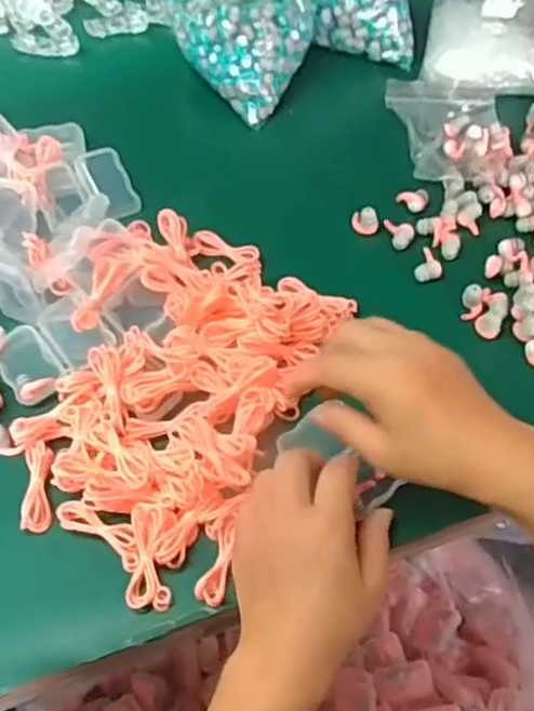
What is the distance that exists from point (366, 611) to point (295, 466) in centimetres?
8.6

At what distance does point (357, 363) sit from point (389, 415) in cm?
3.1

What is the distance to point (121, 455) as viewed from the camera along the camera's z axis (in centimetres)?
41.8

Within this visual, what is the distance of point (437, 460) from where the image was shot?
0.358 metres

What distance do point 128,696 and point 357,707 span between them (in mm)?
239

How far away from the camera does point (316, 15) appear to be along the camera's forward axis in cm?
72.9

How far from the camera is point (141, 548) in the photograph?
0.397 m

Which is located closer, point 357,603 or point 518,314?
point 357,603

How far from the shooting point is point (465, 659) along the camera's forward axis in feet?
2.290

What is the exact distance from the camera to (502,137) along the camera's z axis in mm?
628

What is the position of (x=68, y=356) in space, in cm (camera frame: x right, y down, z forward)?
(-13.3, 0.3, 49.0)

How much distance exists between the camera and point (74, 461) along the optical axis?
423 mm

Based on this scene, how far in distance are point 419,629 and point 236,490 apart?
0.391 metres

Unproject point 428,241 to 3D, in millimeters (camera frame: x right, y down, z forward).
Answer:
(126, -85, 577)

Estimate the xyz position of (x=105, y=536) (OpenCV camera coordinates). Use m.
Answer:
(-0.094, 0.106, 0.408)

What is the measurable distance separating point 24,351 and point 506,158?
1.379ft

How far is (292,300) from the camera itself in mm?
506

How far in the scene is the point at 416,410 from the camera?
0.358 m

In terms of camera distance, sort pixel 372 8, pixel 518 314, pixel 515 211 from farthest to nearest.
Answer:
pixel 372 8, pixel 515 211, pixel 518 314

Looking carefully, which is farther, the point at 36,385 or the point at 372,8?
the point at 372,8

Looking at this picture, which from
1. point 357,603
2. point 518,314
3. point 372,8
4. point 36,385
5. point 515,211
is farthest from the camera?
point 372,8

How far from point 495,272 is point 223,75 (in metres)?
0.301

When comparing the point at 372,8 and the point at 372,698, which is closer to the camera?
the point at 372,698
